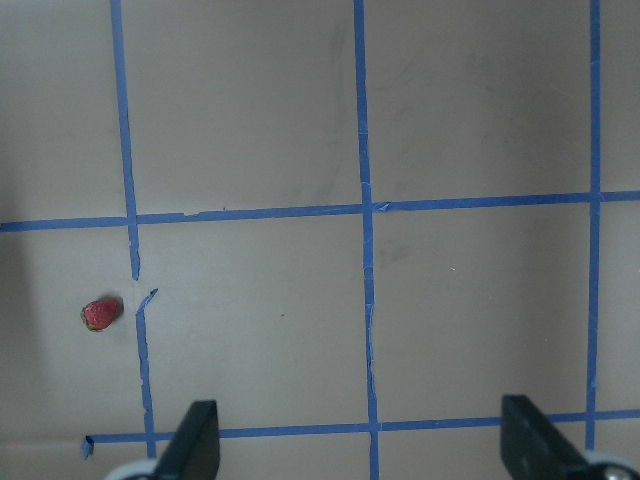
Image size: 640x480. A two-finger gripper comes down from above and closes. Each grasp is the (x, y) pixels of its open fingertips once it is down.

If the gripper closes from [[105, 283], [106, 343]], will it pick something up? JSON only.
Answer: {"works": true}

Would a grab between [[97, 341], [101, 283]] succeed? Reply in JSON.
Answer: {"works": true}

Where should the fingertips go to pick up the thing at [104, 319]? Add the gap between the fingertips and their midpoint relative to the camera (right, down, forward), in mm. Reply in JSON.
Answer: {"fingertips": [[90, 292], [116, 334]], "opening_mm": 51, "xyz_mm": [-227, 75, 484]}

